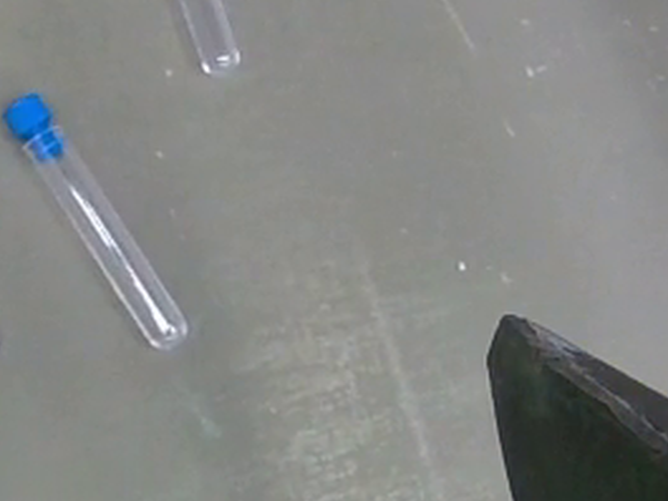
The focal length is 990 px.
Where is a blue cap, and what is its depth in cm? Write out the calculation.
Position in the image: (28, 117)
Opposite edges: (13, 102), (61, 150)
Apparent size = √((61 − 13)² + (150 − 102)²) = 68 px
Actual size ≈ 2.0 cm
Distance from the camera = focal length × actual size ÷ apparent size = 990 × 2.0 ÷ 68 = 29.1 cm
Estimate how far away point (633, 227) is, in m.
0.350
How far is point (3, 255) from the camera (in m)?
0.296
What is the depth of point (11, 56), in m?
0.309
